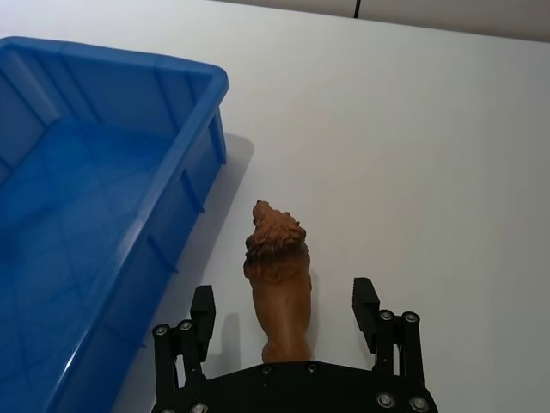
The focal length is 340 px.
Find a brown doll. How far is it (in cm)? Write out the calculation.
Location: (277, 258)
Edge pixels: (249, 282), (310, 279)
Size in pixels = sqrt((310 - 249)^2 + (282 - 279)^2) = 61 px
Real size ≈ 3.0 cm
Depth = focal length * real size / size in pixels = 340 * 3.0 / 61 = 16.7 cm
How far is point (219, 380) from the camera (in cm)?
10.9
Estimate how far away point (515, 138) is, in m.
0.277
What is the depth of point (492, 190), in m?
0.250
